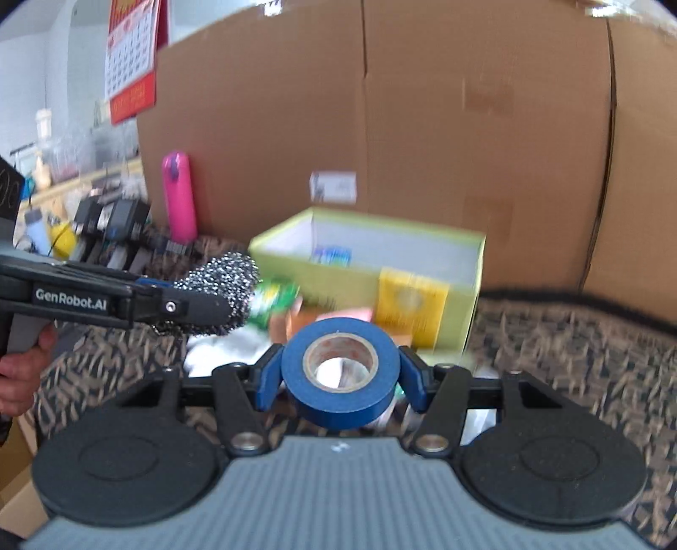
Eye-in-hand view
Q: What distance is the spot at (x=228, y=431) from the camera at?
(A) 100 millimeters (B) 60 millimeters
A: (B)
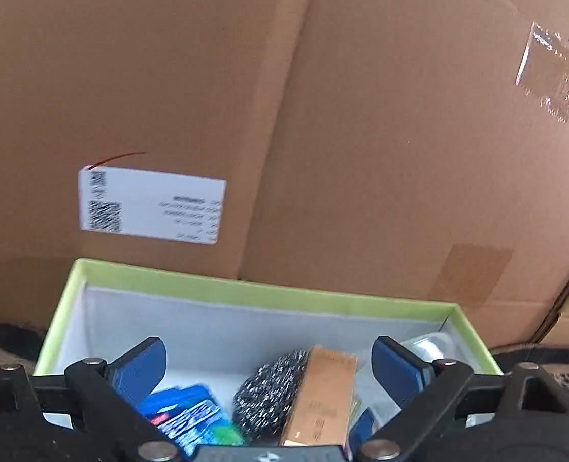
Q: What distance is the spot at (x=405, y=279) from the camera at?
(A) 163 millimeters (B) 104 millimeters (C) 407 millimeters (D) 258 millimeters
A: (D)
